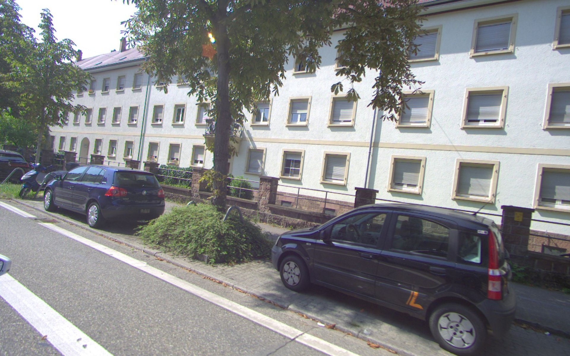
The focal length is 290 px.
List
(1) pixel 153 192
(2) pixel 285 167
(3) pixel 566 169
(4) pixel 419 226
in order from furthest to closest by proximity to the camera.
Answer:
(2) pixel 285 167, (3) pixel 566 169, (1) pixel 153 192, (4) pixel 419 226

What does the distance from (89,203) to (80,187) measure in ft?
1.93

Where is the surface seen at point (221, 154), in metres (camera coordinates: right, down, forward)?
(-1.45, -0.68, 6.52)

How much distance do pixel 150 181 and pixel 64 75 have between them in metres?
7.09

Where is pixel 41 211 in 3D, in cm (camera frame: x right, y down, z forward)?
(-712, 70, 850)

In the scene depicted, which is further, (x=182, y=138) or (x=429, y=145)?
(x=182, y=138)

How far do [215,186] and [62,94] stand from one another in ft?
31.8

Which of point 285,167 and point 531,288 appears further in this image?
point 285,167

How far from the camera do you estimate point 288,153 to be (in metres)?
17.4

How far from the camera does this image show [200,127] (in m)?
21.4

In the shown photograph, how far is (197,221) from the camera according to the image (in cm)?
613

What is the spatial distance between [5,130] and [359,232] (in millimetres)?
42180

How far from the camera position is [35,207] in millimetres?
8911

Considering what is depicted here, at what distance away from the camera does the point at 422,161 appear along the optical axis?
13.4m

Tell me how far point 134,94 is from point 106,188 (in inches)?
893

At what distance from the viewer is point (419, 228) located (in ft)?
13.6

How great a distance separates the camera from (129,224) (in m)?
8.10

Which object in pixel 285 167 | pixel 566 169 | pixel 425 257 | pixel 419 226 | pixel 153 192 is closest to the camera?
pixel 419 226

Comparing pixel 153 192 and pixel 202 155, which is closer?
pixel 153 192

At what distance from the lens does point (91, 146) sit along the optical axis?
2970 centimetres

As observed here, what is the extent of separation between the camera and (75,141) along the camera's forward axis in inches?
1256

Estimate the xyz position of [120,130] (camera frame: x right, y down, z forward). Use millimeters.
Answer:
(-15232, -4887, 26982)

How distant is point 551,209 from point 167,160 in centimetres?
2301
